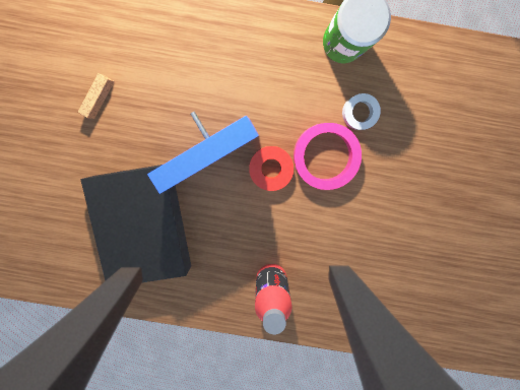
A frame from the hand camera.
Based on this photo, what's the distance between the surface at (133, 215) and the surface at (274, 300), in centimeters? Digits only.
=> 25.1
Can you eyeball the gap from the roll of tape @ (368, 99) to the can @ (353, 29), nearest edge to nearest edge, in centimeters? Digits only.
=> 5.1
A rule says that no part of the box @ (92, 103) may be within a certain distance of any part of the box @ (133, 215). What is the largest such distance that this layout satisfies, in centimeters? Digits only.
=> 8.9
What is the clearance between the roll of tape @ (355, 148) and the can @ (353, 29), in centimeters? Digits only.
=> 9.2
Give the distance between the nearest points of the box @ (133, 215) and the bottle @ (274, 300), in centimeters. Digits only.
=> 11.3
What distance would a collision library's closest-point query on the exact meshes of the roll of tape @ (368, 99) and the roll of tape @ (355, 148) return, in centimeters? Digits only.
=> 0.7
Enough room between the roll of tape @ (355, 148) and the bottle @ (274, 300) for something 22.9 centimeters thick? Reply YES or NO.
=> NO
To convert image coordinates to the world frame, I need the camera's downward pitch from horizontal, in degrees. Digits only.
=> 80
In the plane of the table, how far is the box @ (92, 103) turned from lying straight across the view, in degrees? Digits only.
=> 58
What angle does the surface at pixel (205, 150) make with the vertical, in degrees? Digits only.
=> 90
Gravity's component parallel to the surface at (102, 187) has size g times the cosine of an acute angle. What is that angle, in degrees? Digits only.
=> 90
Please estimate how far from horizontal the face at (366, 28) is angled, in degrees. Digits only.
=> 0
